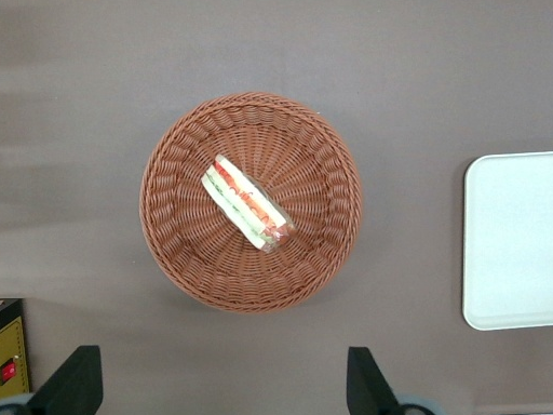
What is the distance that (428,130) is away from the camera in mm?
613

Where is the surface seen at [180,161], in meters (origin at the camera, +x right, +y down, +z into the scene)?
(-0.132, -0.063, 0.575)

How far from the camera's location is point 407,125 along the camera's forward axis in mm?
610

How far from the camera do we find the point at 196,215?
593mm

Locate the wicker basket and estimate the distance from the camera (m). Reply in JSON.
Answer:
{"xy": [181, 267], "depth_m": 0.574}

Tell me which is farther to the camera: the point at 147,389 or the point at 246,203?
the point at 147,389

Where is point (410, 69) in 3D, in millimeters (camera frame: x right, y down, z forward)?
(188, -193, 601)

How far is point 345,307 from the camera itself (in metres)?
0.637

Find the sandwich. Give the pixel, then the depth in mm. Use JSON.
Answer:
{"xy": [247, 205], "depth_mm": 510}

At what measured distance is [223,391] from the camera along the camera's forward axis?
64.1 cm

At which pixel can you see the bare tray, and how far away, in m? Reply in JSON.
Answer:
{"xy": [537, 241], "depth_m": 0.640}

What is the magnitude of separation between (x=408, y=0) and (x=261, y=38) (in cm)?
20.9

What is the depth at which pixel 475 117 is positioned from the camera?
61.5 cm

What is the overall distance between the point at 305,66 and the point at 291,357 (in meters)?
0.431

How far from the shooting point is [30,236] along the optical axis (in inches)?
23.36

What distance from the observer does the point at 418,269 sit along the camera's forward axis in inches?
25.08

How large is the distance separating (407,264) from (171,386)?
0.408m

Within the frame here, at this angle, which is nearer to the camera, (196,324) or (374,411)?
(374,411)

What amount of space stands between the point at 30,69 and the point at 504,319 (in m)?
0.785

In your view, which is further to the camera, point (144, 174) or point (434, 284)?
point (434, 284)
